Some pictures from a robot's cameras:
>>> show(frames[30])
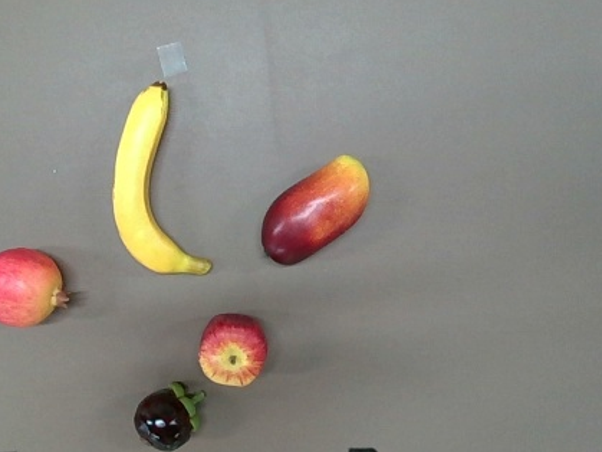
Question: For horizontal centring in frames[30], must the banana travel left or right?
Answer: Right.

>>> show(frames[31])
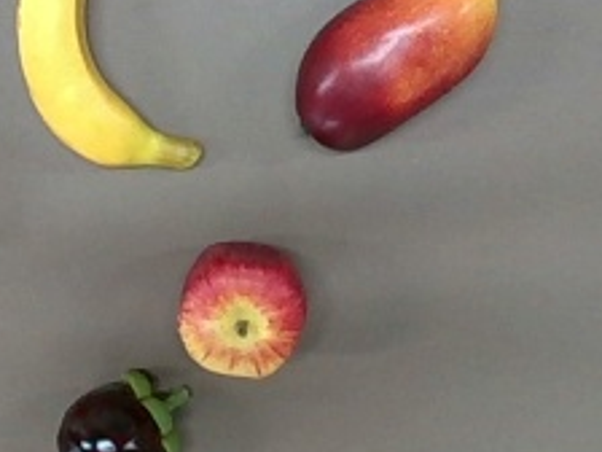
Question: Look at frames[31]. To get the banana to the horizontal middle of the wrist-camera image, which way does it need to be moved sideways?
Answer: Right.

